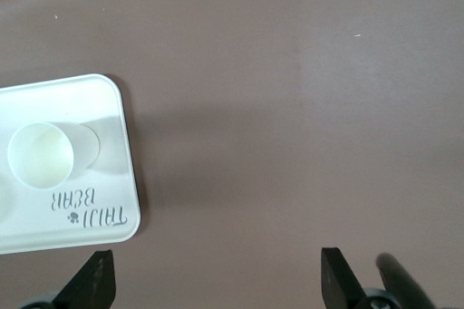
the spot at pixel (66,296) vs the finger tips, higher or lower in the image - lower
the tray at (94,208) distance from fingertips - 35.8 cm
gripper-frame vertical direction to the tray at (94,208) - down
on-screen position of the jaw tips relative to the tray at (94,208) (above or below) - below
